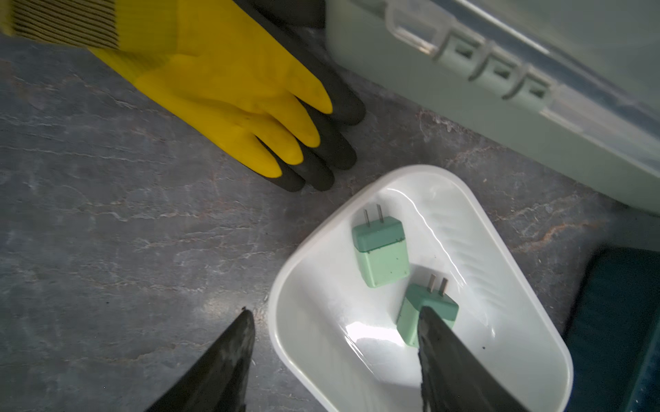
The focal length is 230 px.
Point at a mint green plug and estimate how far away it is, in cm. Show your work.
Location: (379, 236)
Edges: (355, 251), (405, 239)
Size in pixels = √((405 − 355)² + (251 − 239)²) = 51 px
True size ≈ 4.2 cm
Distance = focal length × true size / size in pixels = 230 × 4.2 / 51 = 18.9 cm
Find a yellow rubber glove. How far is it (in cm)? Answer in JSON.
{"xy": [221, 73], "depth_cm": 16.8}
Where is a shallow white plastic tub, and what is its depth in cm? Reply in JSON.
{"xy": [335, 338], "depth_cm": 21.7}
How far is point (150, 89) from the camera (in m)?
0.16
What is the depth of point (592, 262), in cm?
26.1
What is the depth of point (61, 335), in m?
0.18
